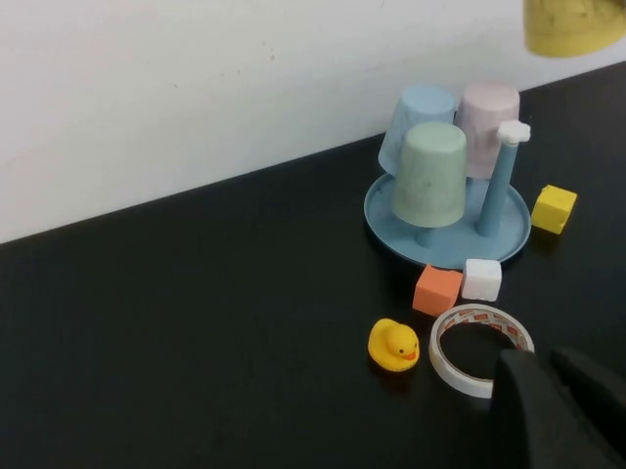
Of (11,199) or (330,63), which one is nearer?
(11,199)

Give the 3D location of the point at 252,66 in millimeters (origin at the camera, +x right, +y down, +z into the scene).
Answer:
(-70, -194, 665)

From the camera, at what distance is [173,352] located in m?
0.536

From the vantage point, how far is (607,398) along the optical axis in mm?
93

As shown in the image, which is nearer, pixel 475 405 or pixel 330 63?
pixel 475 405

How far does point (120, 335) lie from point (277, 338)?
143 mm

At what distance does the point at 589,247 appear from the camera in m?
0.645

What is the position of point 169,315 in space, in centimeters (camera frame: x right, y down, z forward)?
(-13.9, 7.2, 56.7)

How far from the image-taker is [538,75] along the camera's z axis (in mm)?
928

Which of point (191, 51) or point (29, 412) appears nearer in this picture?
point (29, 412)

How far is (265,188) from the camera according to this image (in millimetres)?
712

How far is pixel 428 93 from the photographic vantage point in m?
0.624

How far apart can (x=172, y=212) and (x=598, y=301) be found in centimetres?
45.7

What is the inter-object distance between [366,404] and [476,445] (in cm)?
9.2

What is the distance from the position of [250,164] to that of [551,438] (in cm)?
68.4

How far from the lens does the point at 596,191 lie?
0.717 metres

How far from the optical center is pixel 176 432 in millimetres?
480

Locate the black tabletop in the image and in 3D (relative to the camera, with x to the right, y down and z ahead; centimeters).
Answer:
[195,322], at (-11.3, 7.8, 56.1)
